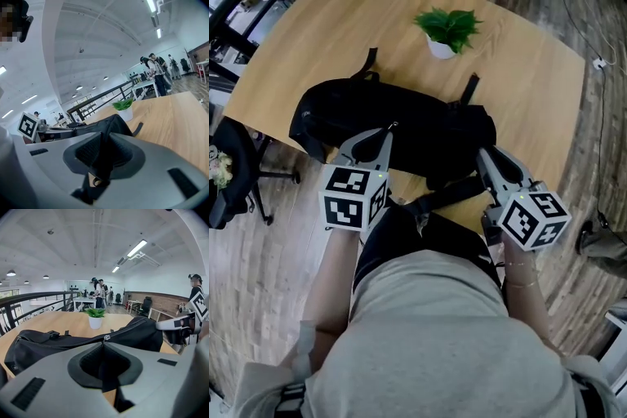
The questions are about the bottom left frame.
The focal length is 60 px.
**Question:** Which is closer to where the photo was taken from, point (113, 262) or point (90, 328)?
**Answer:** point (90, 328)

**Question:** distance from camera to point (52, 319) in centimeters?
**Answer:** approx. 48 cm

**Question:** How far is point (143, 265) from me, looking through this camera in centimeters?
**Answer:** approx. 277 cm

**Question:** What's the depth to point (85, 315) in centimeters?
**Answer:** approx. 68 cm

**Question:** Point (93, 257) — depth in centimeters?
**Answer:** approx. 307 cm

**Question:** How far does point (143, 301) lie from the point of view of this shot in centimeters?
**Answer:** approx. 296 cm

